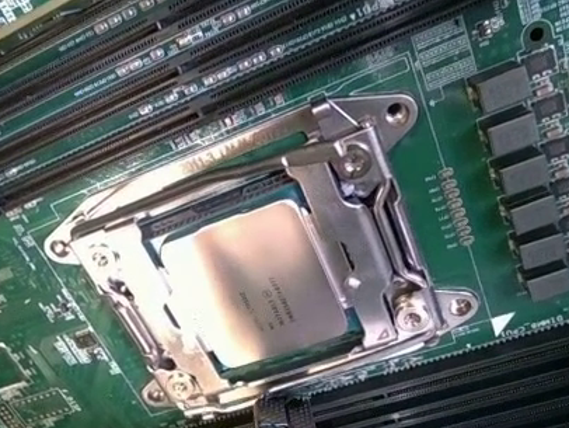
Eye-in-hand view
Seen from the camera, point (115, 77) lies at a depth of 0.126 metres.
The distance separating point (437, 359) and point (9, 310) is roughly 0.127 metres.
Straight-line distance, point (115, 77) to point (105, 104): 0.007 metres.
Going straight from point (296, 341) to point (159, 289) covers 0.039 metres.
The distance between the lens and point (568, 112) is 0.130 metres.
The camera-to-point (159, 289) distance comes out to 0.143 metres.
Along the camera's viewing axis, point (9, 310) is 0.157 metres out.
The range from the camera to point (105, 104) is 0.128 metres.
